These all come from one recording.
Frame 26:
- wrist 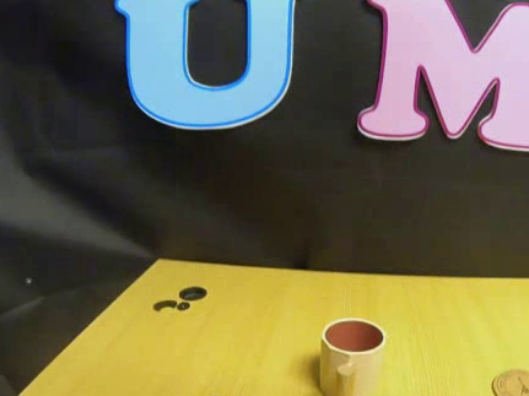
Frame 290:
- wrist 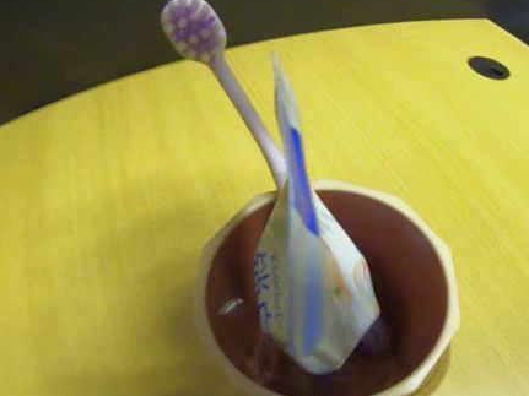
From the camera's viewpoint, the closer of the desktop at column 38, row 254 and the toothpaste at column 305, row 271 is the toothpaste.
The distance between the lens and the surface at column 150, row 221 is 11 inches.
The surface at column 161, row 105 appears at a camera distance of 14 inches.
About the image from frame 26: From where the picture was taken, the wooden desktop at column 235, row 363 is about 20 inches away.
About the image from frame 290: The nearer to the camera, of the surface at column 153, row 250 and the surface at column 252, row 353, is the surface at column 252, row 353.
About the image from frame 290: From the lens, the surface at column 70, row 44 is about 12 inches away.
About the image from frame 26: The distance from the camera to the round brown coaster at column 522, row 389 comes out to 15 inches.
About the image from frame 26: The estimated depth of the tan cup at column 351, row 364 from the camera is 15 inches.
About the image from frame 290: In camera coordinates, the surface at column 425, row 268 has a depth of 4 inches.
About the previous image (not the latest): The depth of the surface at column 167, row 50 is 24 inches.
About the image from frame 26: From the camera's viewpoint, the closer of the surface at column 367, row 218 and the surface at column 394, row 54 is the surface at column 394, row 54.
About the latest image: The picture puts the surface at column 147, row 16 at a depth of 13 inches.
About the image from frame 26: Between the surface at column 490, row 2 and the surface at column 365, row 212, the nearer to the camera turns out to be the surface at column 490, row 2.
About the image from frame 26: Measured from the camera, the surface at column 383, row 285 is 28 inches away.
